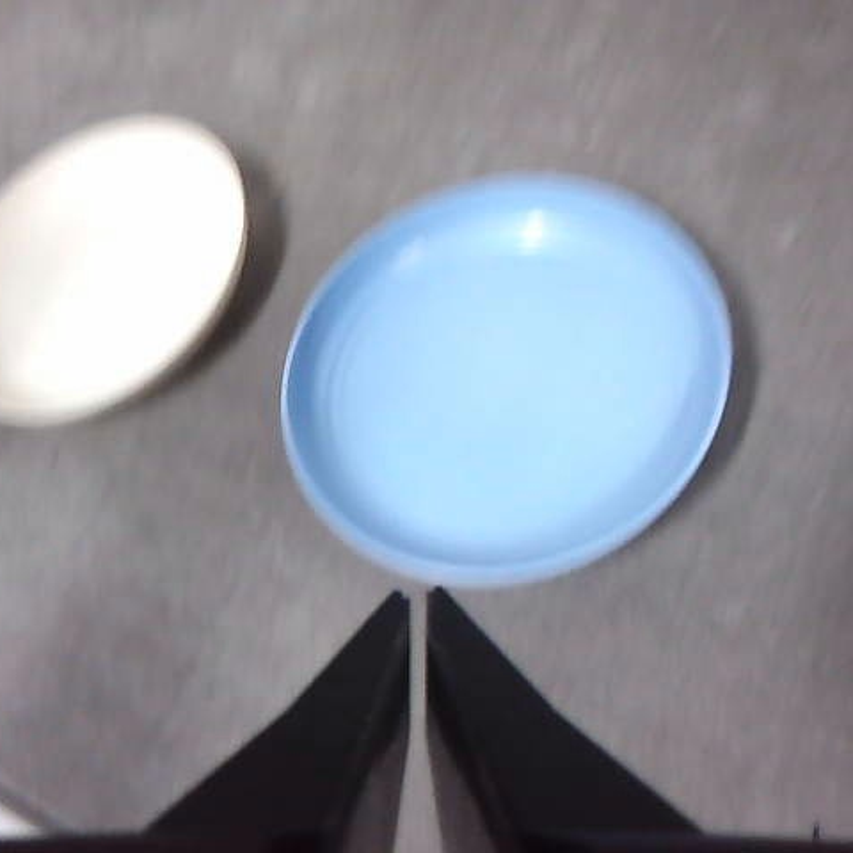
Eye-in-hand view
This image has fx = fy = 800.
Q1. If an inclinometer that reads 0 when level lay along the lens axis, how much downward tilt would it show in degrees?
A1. 62 degrees

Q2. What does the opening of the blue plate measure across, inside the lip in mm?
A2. 190 mm

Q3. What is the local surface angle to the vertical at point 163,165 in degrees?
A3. 60 degrees

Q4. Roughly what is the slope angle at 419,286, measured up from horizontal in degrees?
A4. 5 degrees

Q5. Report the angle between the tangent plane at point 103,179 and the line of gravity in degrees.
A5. 65 degrees

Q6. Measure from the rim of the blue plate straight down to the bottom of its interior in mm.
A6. 21 mm

